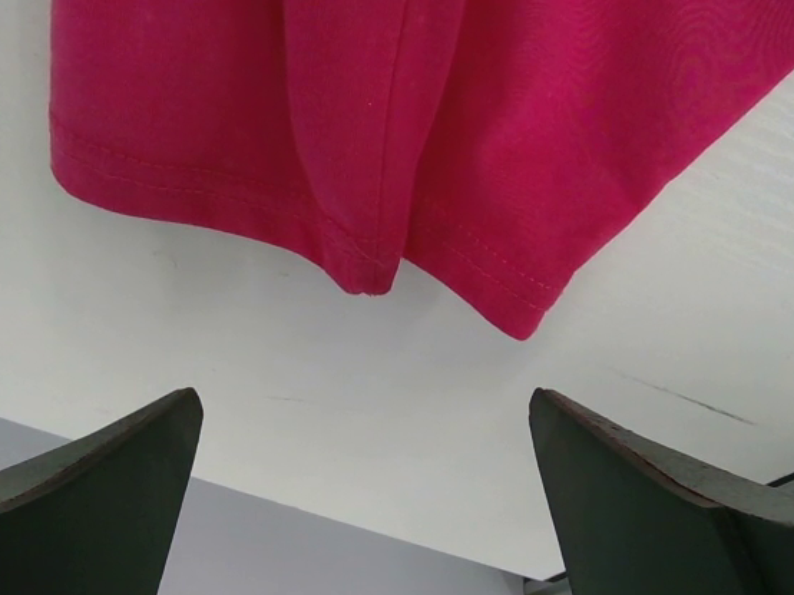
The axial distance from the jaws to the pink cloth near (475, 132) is 47 mm.
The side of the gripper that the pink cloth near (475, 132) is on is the right.
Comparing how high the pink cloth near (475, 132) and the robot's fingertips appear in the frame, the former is higher.
